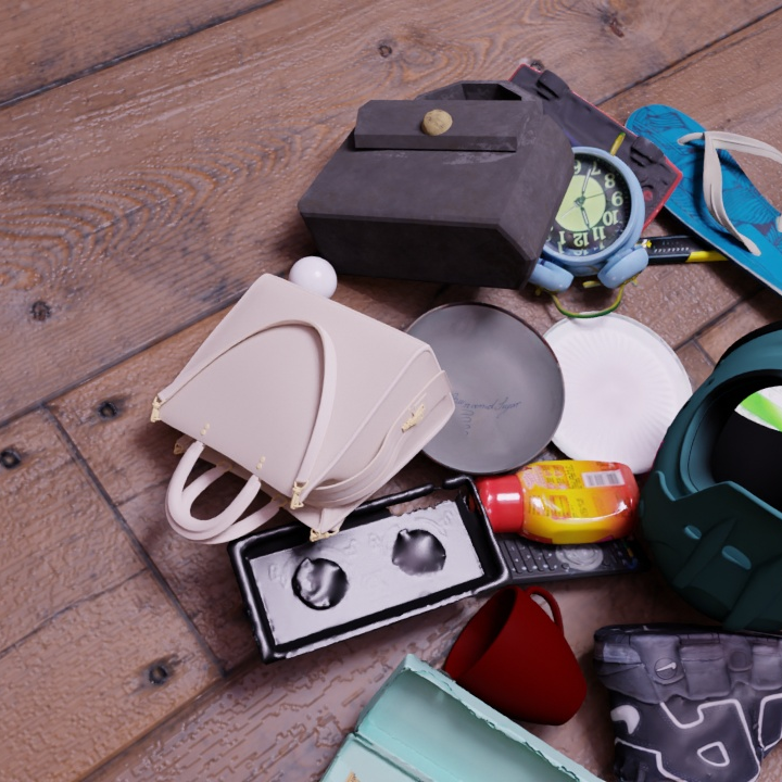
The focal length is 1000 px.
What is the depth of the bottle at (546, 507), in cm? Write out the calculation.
Edges: (479, 499), (638, 499)
Actual size across the line of sight ≈ 12.8 cm
Apparent size = 638 − 479 = 159 px
Distance from the camera = focal length × actual size / apparent size = 1000 × 12.8 / 159 = 80.5 cm
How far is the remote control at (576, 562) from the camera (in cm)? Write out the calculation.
Edges: (503, 559), (640, 559)
Actual size across the line of sight ≈ 11.0 cm
Apparent size = 640 − 503 = 137 px
Distance from the camera = focal length × actual size / apparent size = 1000 × 11.0 / 137 = 80.3 cm
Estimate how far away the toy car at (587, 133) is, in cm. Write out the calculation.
Edges: (525, 61), (663, 207)
Actual size across the line of sight ≈ 19.0 cm
Apparent size = √((663 − 525)² + (207 − 61)²) = 201 px
Distance from the camera = focal length × actual size / apparent size = 1000 × 19.0 / 201 = 94.5 cm
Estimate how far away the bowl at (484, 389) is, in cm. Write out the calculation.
Edges: (482, 302), (482, 475)
Actual size across the line of sight ≈ 14.2 cm
Apparent size = 475 − 302 = 173 px
Distance from the camera = focal length × actual size / apparent size = 1000 × 14.2 / 173 = 82.1 cm
